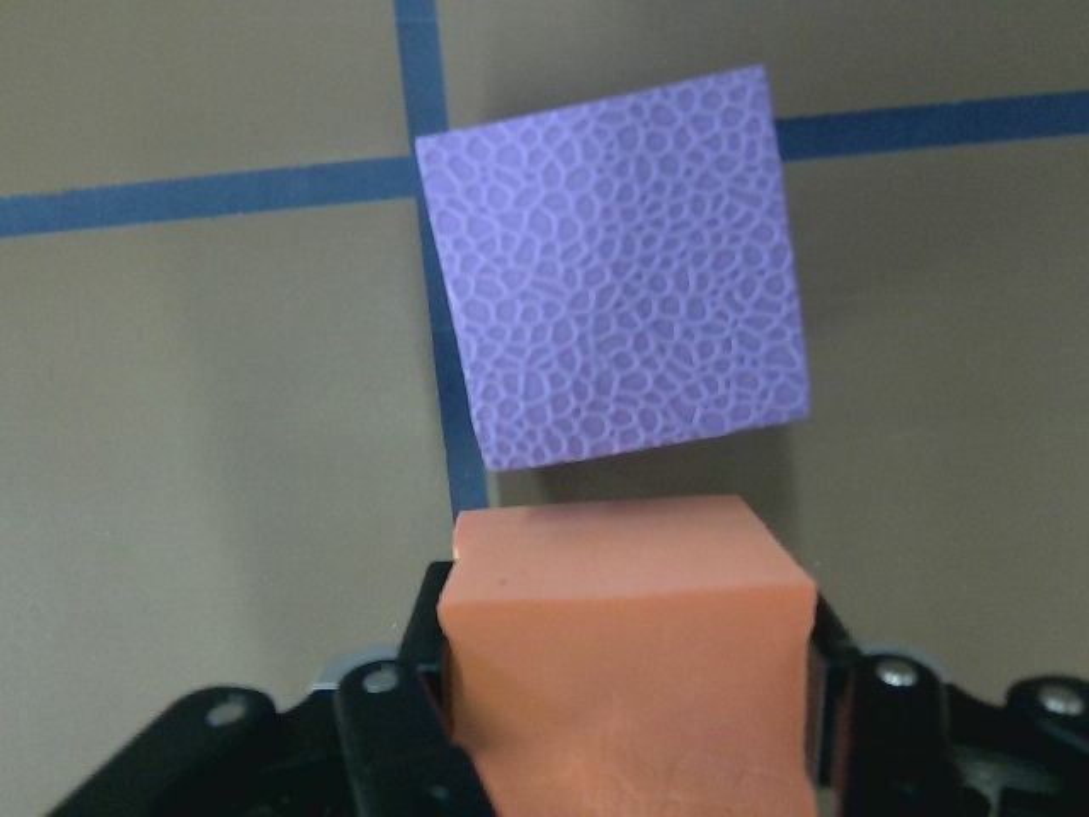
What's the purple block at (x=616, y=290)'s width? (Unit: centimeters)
5.9 cm

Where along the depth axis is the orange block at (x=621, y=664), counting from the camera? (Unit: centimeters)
12.8 cm

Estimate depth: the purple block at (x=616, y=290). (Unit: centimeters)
13.6 cm

